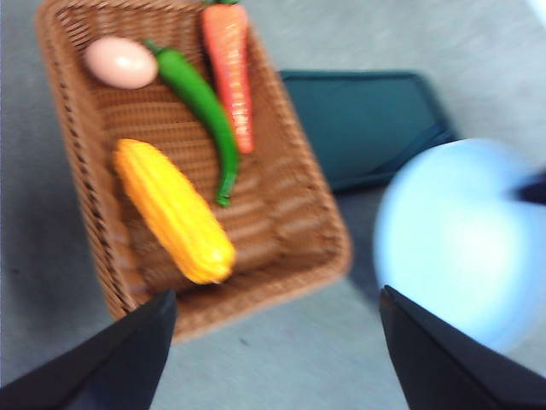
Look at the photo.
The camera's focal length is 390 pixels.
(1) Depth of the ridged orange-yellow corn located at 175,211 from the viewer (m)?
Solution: 0.294 metres, roughly.
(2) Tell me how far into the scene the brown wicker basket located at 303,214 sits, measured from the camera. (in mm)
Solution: Somewhere near 359 millimetres.
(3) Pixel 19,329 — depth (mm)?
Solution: Approximately 276 millimetres.
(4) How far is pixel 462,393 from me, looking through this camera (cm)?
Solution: Close to 7.7 centimetres.
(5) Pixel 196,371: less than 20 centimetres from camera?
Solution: Nope.
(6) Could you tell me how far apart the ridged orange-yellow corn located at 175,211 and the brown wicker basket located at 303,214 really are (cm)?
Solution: It's about 12.0 centimetres.
